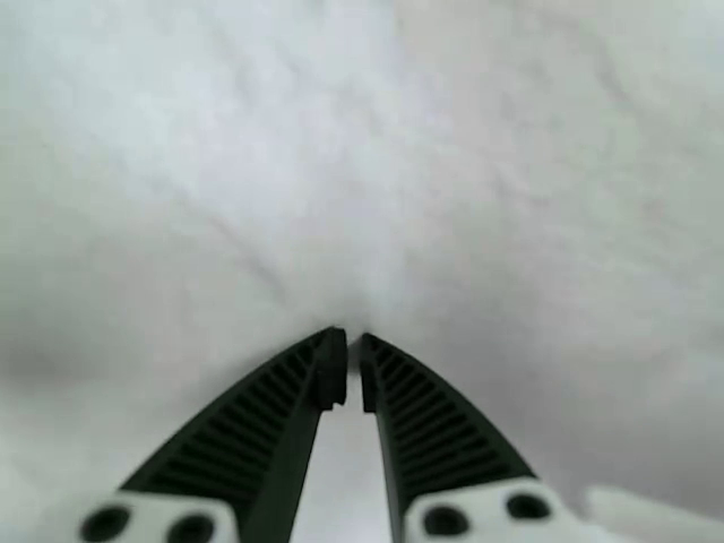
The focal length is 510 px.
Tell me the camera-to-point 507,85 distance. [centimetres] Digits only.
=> 13.4
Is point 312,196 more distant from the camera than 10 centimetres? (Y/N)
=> Y
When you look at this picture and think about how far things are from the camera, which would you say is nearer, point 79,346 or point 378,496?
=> point 79,346
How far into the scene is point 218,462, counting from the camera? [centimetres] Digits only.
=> 8.7
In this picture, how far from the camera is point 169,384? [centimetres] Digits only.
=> 16.2
